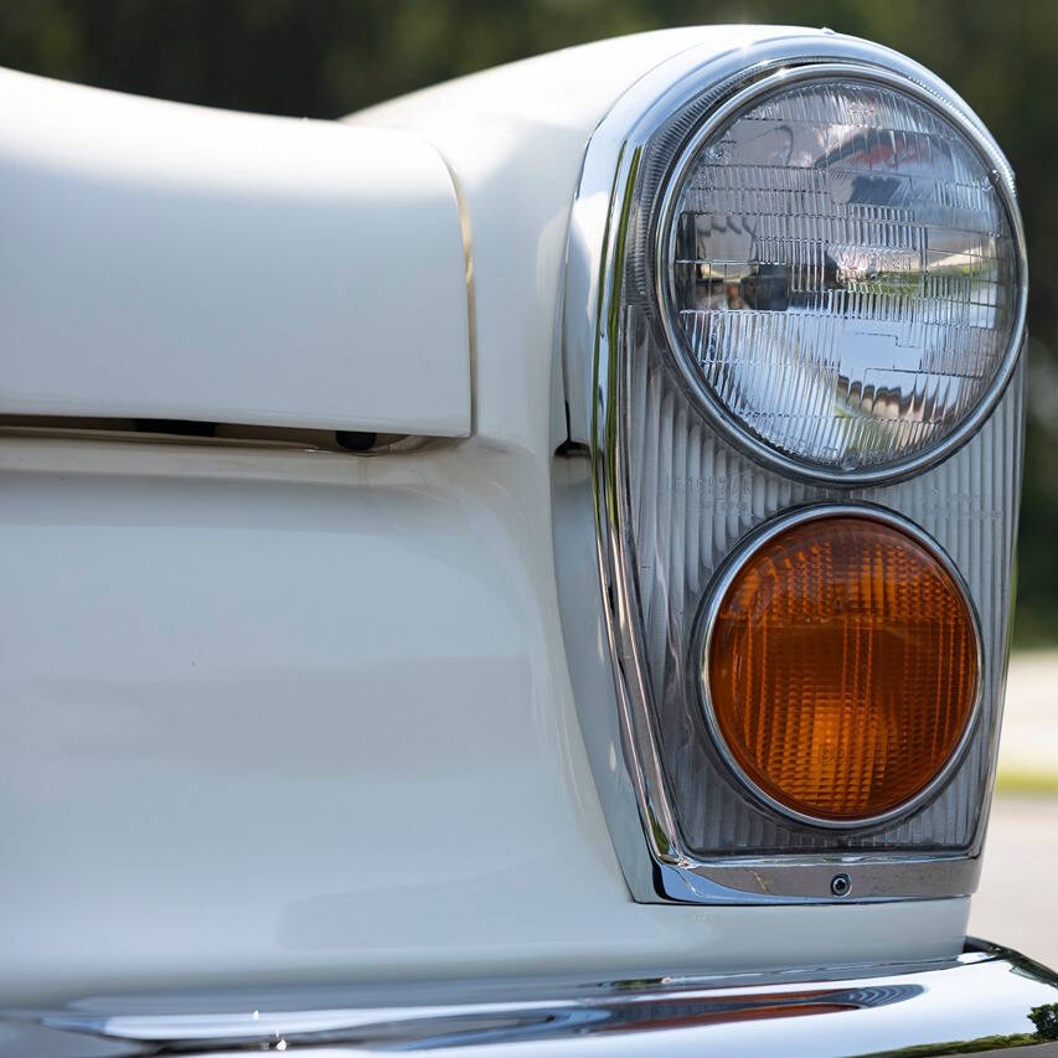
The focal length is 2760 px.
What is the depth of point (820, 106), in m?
1.164
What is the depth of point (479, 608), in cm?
114.3
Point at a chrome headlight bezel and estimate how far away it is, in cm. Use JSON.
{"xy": [670, 302], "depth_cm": 113.5}
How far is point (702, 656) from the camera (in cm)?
114.0
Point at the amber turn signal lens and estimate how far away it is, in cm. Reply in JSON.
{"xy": [844, 669], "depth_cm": 116.0}
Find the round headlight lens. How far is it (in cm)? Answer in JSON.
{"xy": [842, 272], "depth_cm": 115.5}
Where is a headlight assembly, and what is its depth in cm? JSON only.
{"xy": [793, 469], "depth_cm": 115.0}
